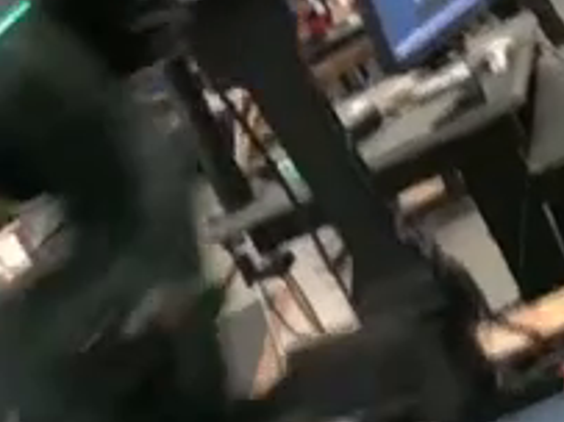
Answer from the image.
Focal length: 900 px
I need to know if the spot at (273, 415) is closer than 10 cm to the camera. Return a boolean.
false
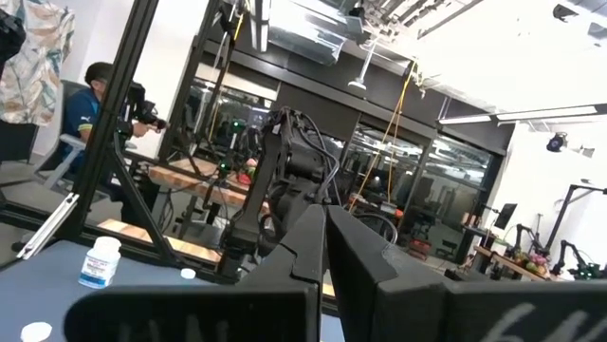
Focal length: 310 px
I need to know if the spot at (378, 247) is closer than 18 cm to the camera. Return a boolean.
true
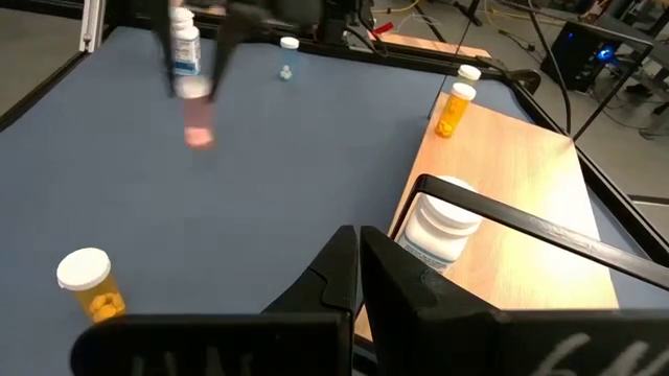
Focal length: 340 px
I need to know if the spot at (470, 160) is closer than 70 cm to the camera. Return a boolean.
true
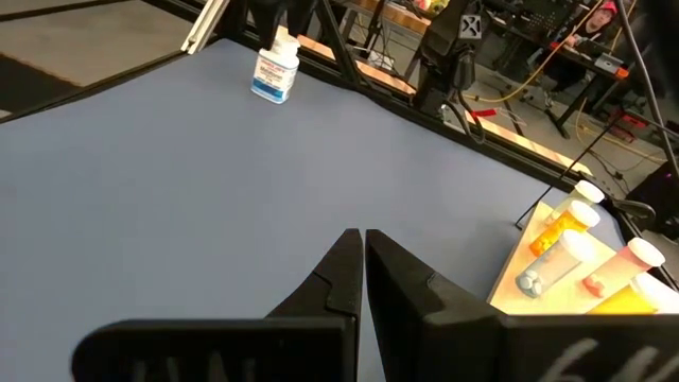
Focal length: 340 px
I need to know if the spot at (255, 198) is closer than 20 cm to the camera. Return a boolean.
false
